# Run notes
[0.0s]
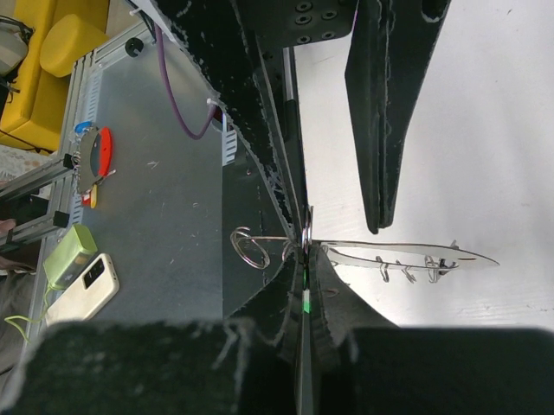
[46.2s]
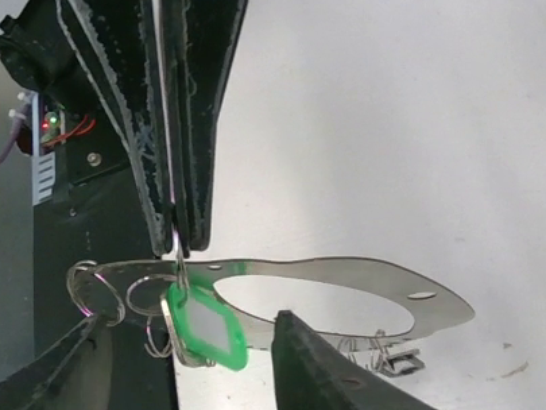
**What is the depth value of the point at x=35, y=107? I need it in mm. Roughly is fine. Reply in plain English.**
The distance from the camera to the point at x=35, y=107 is 604 mm.

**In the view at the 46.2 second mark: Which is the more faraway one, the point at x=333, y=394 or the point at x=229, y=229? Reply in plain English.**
Looking at the point at x=333, y=394 and the point at x=229, y=229, the one further back is the point at x=229, y=229.

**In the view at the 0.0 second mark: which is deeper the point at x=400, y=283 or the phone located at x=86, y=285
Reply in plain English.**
Comparing how far the point at x=400, y=283 and the phone located at x=86, y=285 are from the camera, the farther is the phone located at x=86, y=285.

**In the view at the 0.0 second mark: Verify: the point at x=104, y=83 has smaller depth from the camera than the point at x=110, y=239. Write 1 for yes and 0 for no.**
0

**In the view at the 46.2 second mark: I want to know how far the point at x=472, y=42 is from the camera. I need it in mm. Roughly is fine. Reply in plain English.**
The camera is separated from the point at x=472, y=42 by 491 mm.

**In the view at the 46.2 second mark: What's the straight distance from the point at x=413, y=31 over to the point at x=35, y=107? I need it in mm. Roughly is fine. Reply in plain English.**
Straight-line distance, the point at x=413, y=31 to the point at x=35, y=107: 379 mm.

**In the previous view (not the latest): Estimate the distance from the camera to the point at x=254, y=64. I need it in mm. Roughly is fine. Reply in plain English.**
The z-distance from the camera to the point at x=254, y=64 is 103 mm.

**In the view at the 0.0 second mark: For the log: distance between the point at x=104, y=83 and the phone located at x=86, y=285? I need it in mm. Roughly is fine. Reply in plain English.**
From the point at x=104, y=83 to the phone located at x=86, y=285 it is 451 mm.

